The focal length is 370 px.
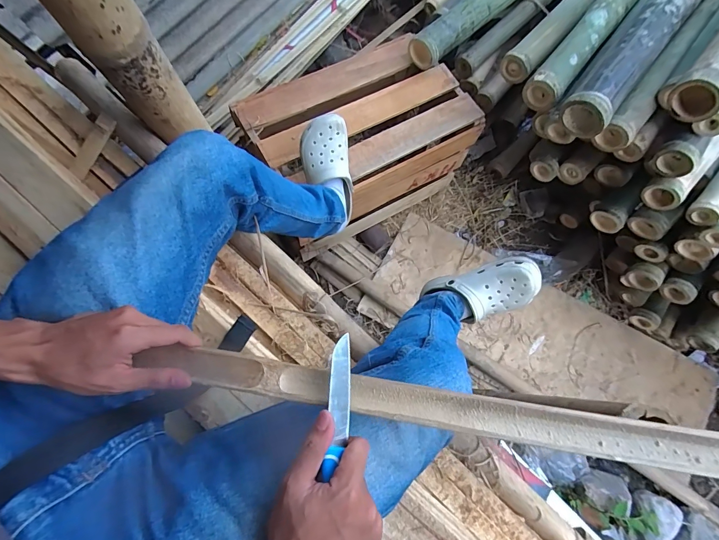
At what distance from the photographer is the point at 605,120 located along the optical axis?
2.367 feet

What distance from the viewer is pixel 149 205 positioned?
1.247 feet

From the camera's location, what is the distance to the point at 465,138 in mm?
1020

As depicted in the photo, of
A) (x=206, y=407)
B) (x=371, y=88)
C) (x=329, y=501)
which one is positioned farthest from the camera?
(x=371, y=88)

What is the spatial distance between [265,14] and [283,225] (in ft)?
3.476

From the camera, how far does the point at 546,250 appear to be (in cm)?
132.2

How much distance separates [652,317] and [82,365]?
1.413 metres

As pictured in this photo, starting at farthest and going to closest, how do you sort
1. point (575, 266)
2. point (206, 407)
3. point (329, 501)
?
1. point (575, 266)
2. point (206, 407)
3. point (329, 501)

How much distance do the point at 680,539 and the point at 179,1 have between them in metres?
2.136

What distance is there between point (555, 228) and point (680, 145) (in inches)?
24.06

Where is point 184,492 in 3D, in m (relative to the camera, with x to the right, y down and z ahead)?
(-0.150, 0.191, 0.313)

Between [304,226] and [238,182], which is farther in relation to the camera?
[304,226]

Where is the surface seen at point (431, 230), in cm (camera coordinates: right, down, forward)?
(25.4, -14.0, 128.6)

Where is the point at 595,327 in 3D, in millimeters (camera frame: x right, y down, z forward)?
(802, 194, 1247)

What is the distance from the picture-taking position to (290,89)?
96.6 centimetres

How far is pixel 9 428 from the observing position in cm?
30.4

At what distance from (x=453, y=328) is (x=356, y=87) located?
0.732m

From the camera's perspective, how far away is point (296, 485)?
0.906ft

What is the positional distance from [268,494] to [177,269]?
24.0 centimetres

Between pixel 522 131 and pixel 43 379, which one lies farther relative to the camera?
pixel 522 131

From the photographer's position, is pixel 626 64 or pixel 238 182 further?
pixel 626 64

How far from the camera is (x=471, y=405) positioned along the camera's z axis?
0.304 meters

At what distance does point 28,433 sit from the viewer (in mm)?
306
